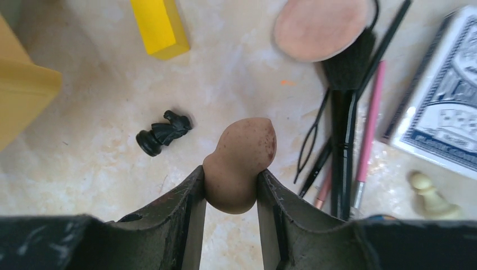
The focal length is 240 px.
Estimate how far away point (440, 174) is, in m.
0.167
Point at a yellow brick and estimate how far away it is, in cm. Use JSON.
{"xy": [156, 14], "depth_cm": 17.4}
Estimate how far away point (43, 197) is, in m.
0.250
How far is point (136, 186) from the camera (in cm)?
22.4
